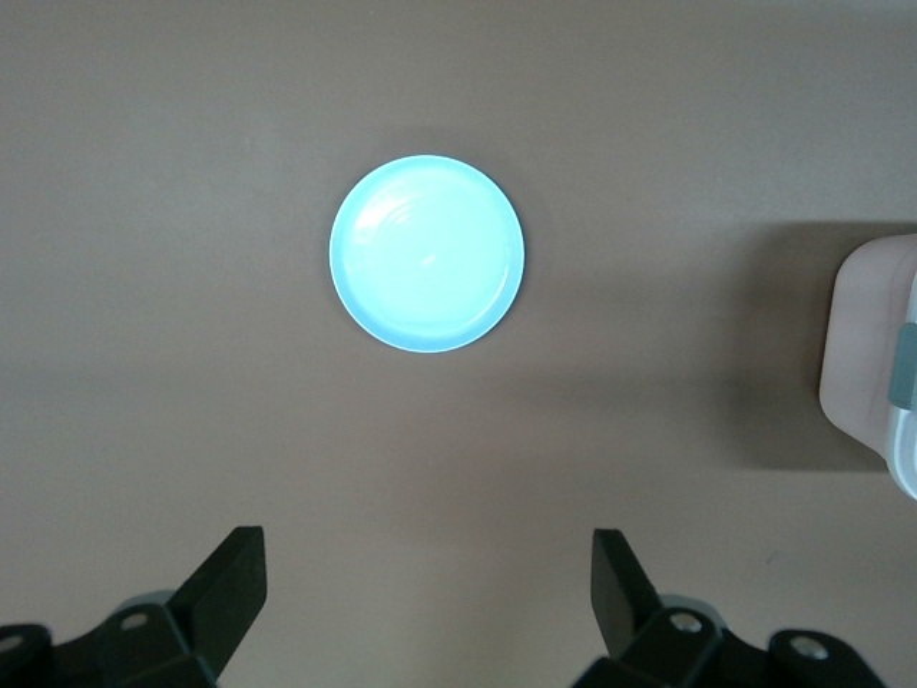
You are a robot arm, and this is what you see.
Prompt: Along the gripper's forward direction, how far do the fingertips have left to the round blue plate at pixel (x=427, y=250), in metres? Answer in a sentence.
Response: The round blue plate at pixel (x=427, y=250) lies ahead of the gripper tips, along the gripper axis, by 0.387 metres.

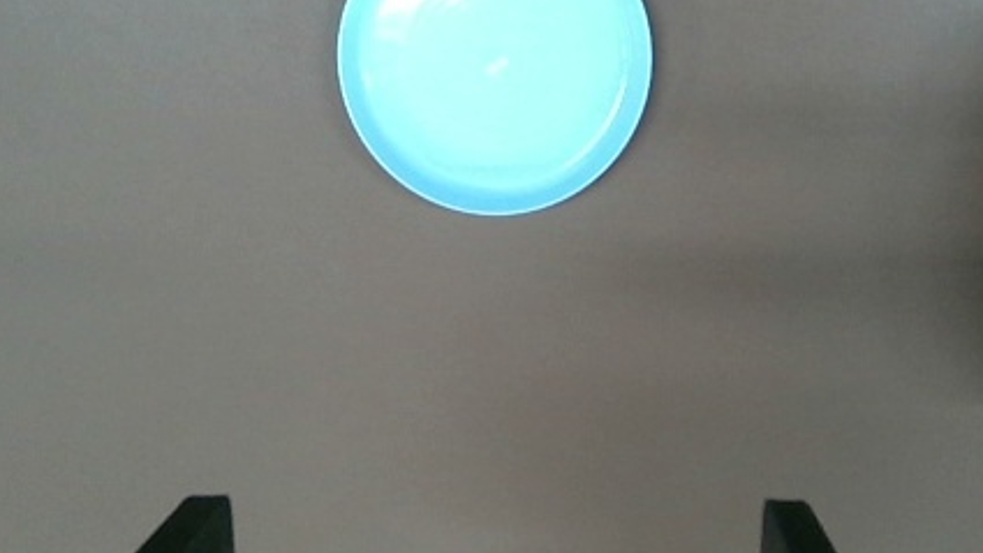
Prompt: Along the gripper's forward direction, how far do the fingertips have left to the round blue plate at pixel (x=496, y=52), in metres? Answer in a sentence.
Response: The round blue plate at pixel (x=496, y=52) lies ahead of the gripper tips, along the gripper axis, by 0.387 metres.

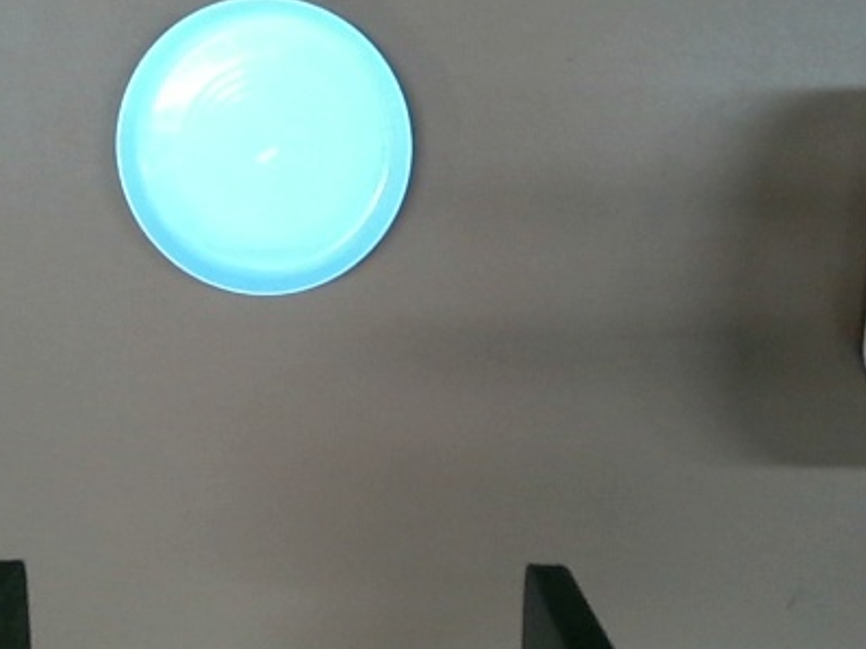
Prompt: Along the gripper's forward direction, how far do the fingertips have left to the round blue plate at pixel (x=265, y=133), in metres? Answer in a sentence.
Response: The round blue plate at pixel (x=265, y=133) lies ahead of the gripper tips, along the gripper axis, by 0.385 metres.

